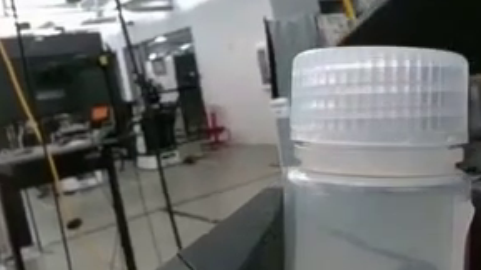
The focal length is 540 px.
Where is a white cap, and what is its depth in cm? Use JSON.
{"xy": [376, 95], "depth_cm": 9.0}
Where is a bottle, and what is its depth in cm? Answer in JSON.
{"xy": [376, 219], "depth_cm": 9.1}
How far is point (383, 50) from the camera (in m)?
0.091
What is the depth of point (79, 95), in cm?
235.9
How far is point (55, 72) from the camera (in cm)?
227.8
